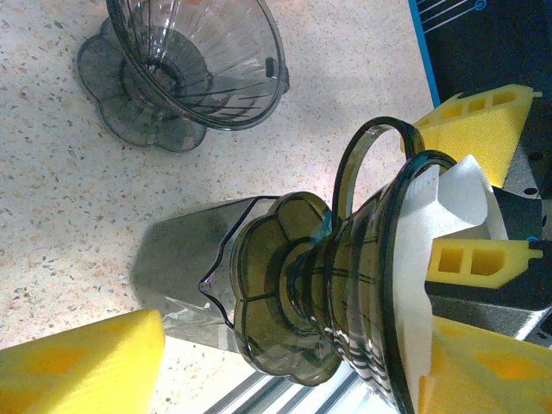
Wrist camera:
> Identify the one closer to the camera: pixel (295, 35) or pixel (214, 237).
pixel (214, 237)
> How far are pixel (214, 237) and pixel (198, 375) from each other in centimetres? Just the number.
12.5
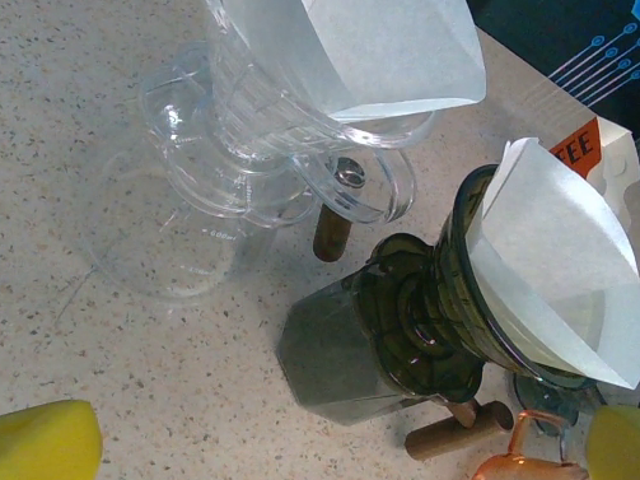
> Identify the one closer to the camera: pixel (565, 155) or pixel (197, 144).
pixel (197, 144)
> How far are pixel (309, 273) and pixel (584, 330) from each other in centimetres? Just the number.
19.2
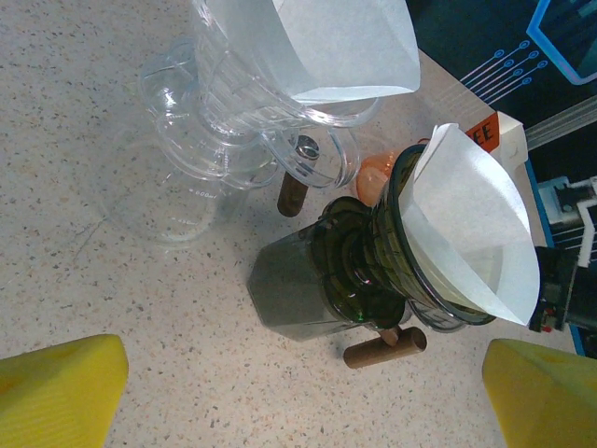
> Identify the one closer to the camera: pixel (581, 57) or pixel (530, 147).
pixel (581, 57)
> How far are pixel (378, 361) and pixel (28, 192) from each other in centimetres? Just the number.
28.7
